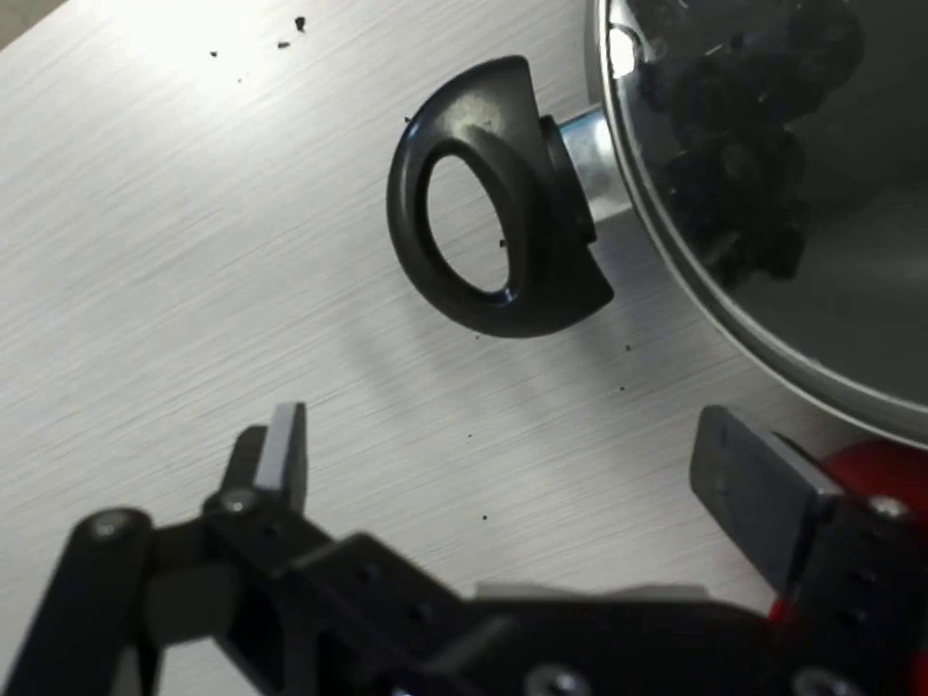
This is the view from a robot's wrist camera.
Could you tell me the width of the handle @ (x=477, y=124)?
6 cm.
